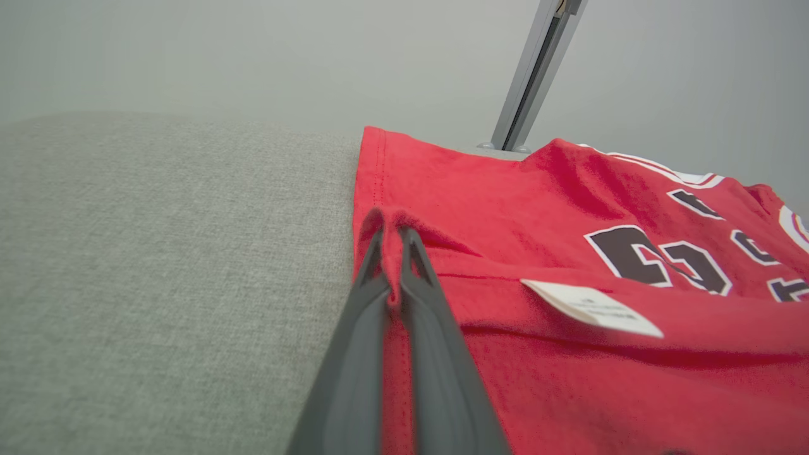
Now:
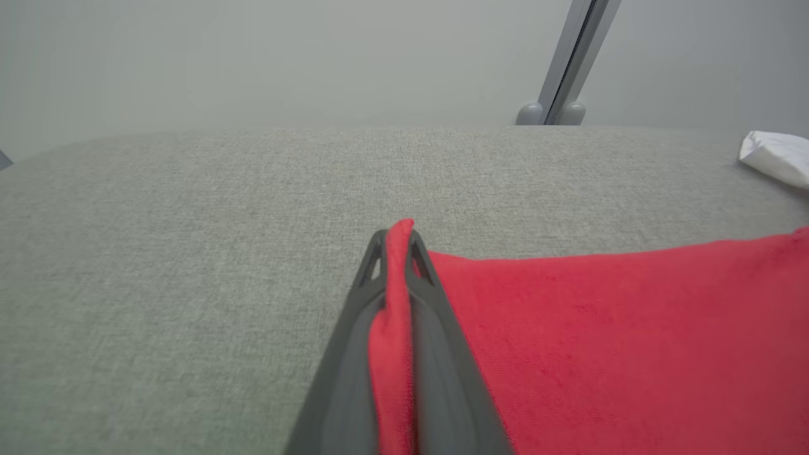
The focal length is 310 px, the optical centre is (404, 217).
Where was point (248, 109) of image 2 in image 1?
[235, 118]
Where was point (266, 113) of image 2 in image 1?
[250, 123]
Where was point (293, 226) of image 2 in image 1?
[256, 174]
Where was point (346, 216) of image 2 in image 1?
[298, 172]
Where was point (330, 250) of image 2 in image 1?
[281, 189]
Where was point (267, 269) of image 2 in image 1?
[231, 194]
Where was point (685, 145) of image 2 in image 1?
hidden
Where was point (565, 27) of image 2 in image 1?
[510, 81]
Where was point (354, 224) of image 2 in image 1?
[303, 177]
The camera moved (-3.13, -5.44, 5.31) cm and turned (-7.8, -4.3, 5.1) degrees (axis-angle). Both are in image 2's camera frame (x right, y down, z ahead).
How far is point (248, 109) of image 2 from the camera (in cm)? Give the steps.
Same point in image 1: (235, 118)
Lens distortion: small
Corrected for the turn = (235, 118) rotated by (7.8, 4.3, -5.1) degrees = (247, 89)
Parallax in y = 89 - 109 = -20 px
Pixels from centre = 89 - 217 = -128 px
Depth = (focal length · move down - pixels from centre · move ahead) / parallax = (310 · (-5.44) - (-128) · 5.31) / (-20) = (-1686.4 - (-679.68)) / (-20) = -1006.72 / (-20) = 50.3 cm
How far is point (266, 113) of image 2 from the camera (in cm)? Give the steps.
Same point in image 1: (250, 123)
Lens distortion: small
Corrected for the turn = (250, 123) rotated by (7.8, 4.3, -5.1) degrees = (262, 93)
Parallax in y = 93 - 113 = -20 px
Pixels from centre = 93 - 217 = -124 px
Depth = (focal length · move down - pixels from centre · move ahead) / parallax = (310 · (-5.44) - (-124) · 5.31) / (-20) = (-1686.4 - (-658.44)) / (-20) = -1027.96 / (-20) = 51.4 cm
